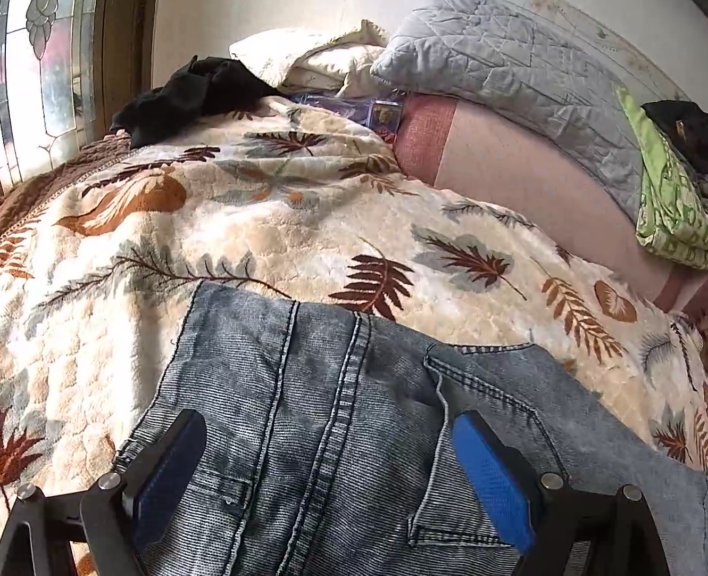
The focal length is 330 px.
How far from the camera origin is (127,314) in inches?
7.23

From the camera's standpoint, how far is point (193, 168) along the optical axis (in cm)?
33.0

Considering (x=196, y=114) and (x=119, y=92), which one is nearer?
(x=196, y=114)

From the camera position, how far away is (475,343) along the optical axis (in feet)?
0.894

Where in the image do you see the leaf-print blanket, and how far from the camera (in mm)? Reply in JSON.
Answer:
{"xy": [232, 235], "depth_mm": 281}

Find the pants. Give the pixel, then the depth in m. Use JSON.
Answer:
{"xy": [328, 437], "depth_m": 0.139}

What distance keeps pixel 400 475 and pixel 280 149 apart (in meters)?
0.478

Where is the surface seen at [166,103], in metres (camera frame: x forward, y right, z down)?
(0.442, -0.318, -0.341)

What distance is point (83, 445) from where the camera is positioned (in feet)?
0.392

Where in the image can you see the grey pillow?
(514, 64)

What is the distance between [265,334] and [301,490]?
8.7 cm

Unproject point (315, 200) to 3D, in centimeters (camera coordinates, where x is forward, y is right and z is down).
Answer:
(36.4, -4.3, -10.1)

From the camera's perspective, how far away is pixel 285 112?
22.13 inches

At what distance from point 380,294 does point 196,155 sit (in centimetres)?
36.4

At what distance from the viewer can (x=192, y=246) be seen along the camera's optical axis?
27.2cm

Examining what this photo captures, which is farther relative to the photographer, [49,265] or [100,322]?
[49,265]

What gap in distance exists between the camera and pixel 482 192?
0.574m

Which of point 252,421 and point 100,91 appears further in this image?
point 100,91

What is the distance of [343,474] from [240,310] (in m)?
0.111

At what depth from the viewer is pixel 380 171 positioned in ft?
1.765
